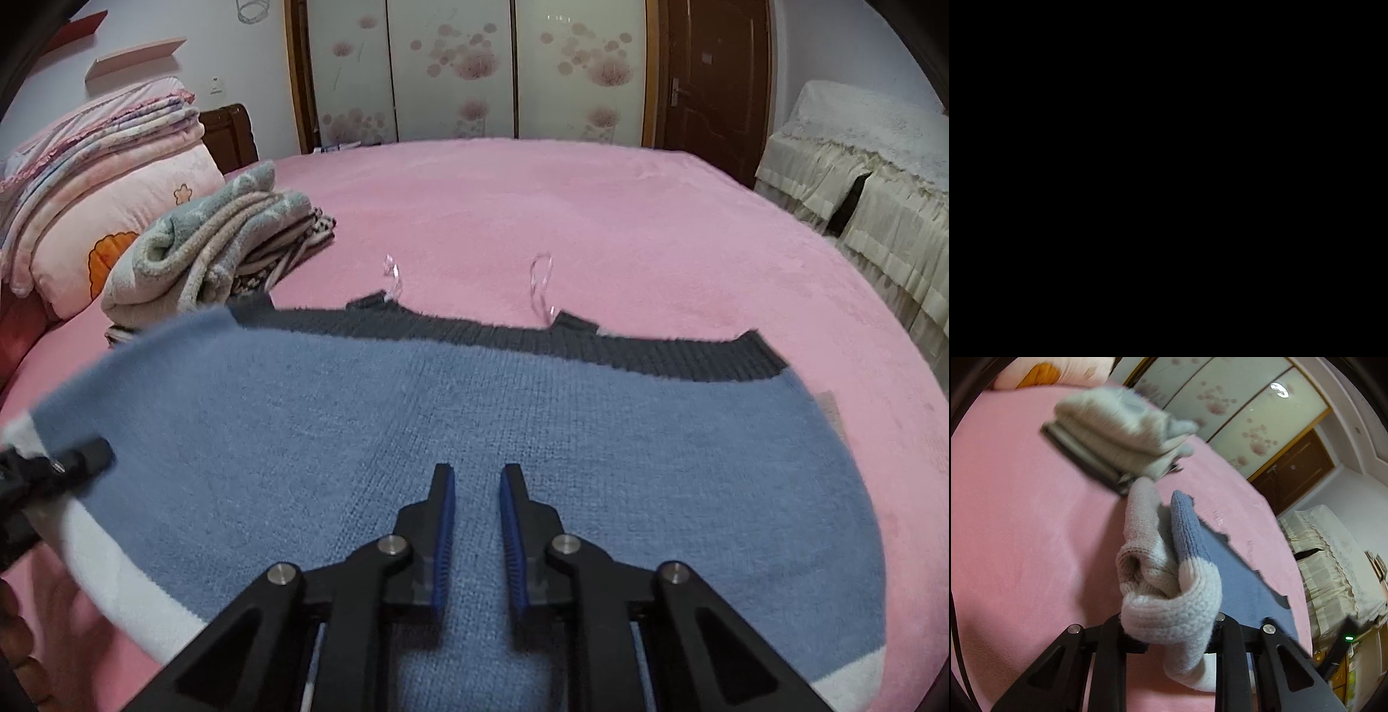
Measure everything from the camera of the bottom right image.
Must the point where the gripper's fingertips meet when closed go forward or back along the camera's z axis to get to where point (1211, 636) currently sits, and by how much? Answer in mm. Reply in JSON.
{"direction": "back", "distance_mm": 59}

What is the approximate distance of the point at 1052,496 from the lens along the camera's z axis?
14.6 cm

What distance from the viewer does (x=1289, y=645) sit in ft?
0.179

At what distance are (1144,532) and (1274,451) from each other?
2281mm

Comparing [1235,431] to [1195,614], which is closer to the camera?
[1195,614]

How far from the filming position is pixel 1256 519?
64.6 cm

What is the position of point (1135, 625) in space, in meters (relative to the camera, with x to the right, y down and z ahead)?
(-0.014, 0.036, 0.065)

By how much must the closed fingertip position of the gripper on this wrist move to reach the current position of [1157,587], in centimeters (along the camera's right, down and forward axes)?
(-0.5, -1.1, -4.4)

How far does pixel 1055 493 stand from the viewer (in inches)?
5.87

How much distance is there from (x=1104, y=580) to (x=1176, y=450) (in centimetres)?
22.9

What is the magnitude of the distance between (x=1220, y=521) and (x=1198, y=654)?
1.094 ft

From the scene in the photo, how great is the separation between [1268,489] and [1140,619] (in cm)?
310.3

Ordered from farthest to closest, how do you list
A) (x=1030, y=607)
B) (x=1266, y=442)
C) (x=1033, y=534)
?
(x=1266, y=442) > (x=1033, y=534) > (x=1030, y=607)

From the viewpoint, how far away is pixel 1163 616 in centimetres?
6.3

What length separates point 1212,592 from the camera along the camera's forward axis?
67 millimetres

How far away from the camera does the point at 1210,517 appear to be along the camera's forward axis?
0.346m

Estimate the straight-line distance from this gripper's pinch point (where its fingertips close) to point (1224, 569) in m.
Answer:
0.127

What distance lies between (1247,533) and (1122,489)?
15.05 inches

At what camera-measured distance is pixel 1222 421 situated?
1548mm

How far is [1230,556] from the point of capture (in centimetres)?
26.4

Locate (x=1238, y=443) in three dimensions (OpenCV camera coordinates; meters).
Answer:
(0.856, -1.209, 1.670)

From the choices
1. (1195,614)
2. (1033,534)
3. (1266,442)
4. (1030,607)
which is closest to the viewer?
(1195,614)

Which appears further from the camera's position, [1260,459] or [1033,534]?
[1260,459]

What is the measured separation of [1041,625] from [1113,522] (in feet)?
0.427

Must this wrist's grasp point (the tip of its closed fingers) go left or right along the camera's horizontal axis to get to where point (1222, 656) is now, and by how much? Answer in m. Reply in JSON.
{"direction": "right", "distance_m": 0.022}

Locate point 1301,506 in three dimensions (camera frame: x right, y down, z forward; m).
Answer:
(2.365, -0.639, 2.232)

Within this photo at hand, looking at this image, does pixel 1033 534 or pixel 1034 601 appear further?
pixel 1033 534
